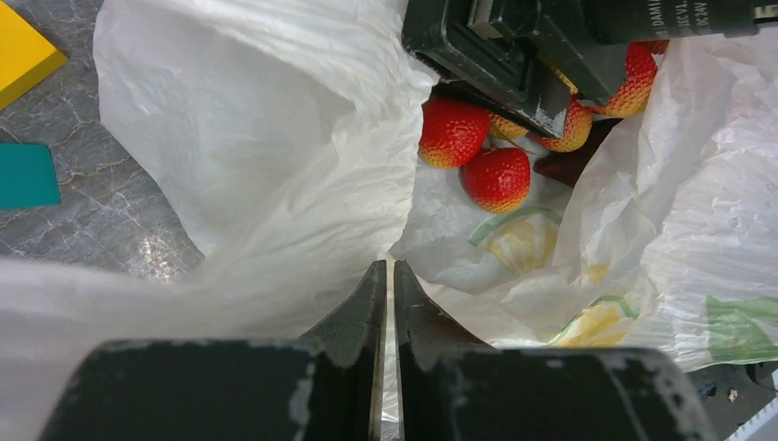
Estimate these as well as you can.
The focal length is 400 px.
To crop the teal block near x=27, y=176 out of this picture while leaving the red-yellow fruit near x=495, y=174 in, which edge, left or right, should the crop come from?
left
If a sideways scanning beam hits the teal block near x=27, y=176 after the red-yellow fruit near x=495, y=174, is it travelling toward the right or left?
left
